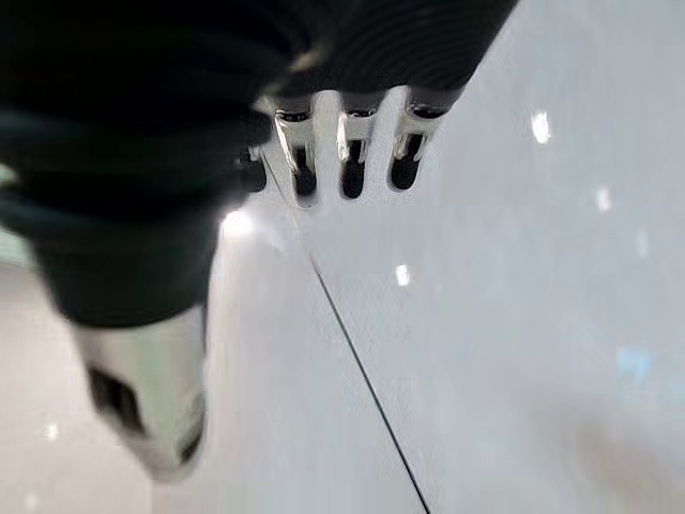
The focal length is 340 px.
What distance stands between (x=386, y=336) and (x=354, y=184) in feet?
1.388

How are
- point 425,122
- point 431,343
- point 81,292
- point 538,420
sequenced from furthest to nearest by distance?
1. point 431,343
2. point 538,420
3. point 425,122
4. point 81,292

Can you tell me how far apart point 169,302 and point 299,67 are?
61 mm

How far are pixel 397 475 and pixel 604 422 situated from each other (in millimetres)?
278

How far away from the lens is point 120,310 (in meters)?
0.065

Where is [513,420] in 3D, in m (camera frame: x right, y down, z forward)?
(0.246, 0.194, 0.443)

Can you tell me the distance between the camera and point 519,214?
1.728 feet

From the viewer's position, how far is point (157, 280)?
0.063 meters

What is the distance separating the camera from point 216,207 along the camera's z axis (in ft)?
0.202

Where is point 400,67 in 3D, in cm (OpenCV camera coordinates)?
(2.0, -5.3, 8.8)

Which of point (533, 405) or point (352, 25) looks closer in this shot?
point (352, 25)

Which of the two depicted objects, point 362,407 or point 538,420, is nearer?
point 538,420

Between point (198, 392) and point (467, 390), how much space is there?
47.2 centimetres

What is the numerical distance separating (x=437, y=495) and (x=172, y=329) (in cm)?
52.5

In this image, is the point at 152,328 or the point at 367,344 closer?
the point at 152,328

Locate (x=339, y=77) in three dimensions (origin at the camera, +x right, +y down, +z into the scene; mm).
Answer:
(4, -51, 89)

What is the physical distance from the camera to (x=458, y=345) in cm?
51.6

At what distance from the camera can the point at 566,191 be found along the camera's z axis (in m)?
0.497

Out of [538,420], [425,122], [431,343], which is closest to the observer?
[425,122]

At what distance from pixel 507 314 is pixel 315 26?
51.0cm

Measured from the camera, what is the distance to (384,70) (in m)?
0.088

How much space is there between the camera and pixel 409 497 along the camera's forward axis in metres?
0.487

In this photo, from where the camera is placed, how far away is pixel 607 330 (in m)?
0.411
